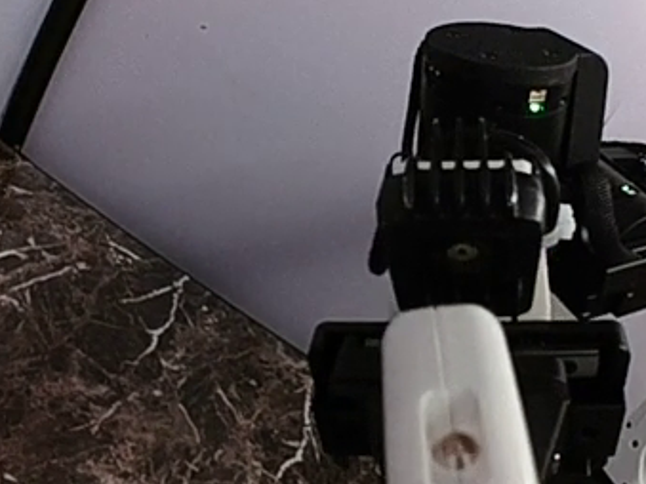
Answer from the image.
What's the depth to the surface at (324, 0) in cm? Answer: 67.3 cm
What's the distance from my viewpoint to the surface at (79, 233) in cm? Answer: 65.7 cm
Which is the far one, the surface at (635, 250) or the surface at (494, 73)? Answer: The surface at (635, 250)
